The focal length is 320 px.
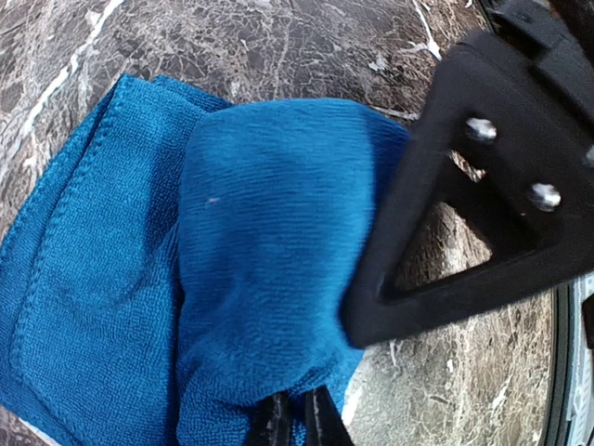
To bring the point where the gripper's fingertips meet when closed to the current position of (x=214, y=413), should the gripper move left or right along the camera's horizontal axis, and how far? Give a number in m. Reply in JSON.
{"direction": "left", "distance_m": 0.025}

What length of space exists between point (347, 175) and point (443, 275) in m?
0.108

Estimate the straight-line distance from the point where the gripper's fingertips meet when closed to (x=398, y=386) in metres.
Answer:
0.072

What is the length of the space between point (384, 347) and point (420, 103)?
144 mm

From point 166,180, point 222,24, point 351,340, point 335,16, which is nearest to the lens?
point 351,340

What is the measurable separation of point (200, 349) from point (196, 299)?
0.017m

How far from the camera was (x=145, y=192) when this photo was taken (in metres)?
0.112

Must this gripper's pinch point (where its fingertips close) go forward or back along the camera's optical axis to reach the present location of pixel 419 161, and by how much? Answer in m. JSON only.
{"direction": "back", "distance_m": 0.018}

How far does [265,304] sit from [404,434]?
0.391 feet

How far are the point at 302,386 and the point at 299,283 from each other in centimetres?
2.9

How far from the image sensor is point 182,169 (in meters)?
0.106

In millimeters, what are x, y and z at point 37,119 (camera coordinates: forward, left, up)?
(104, 110, 46)

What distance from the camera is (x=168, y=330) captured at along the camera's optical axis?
10.3cm

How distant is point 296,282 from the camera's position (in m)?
0.081

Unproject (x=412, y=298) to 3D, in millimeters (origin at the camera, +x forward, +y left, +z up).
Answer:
(76, -32, -19)

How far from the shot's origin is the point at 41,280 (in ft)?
0.300

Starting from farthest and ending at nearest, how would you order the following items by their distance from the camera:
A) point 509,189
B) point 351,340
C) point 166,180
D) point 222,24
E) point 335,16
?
point 335,16
point 222,24
point 166,180
point 351,340
point 509,189

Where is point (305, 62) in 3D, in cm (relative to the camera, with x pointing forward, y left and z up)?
(15.4, -0.9, 8.5)

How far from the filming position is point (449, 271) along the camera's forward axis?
0.521 feet

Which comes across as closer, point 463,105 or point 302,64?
point 463,105

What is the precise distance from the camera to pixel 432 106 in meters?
0.070

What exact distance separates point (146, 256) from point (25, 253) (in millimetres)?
51

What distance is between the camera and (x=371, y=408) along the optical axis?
0.129 metres

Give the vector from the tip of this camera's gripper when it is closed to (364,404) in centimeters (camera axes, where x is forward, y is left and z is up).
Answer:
(3.6, -3.2, -2.9)

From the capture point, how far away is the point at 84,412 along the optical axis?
0.085m

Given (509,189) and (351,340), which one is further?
(351,340)
